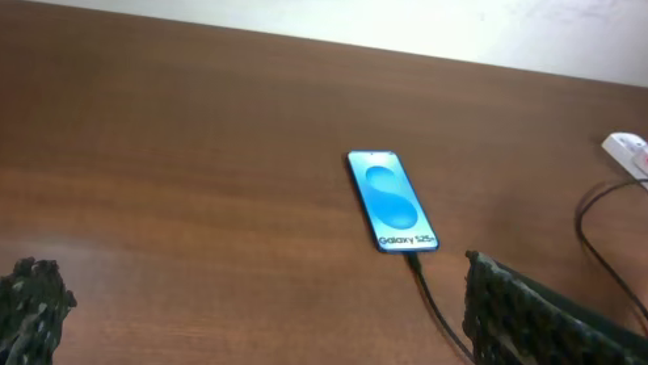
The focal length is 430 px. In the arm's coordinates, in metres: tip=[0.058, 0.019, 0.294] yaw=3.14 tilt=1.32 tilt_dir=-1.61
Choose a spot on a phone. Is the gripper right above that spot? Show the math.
Phone: at (400, 223)
Spot straight below the gripper: below the image
Error right in the image ~ 0.205 m
Error up in the image ~ 0.263 m
Image right, in the arm's axes = (cos(yaw), sin(yaw)) = (cos(3.14), sin(3.14)) = (-1.000, 0.002)
Image up, in the arm's axes = (-sin(yaw), cos(yaw)) = (-0.002, -1.000)
Move = error right * image right + error up * image up = 0.205 * (-1.000, 0.002) + 0.263 * (-0.002, -1.000) = (-0.206, -0.263) m
Target = tip + move = (0.058, 0.019) + (-0.206, -0.263) = (-0.148, -0.244) m
Distance to move = sqrt((-0.206)**2 + (-0.263)**2) = 0.334 m
Lined up (within 0.02 m)? 0.334 >= 0.02, so no
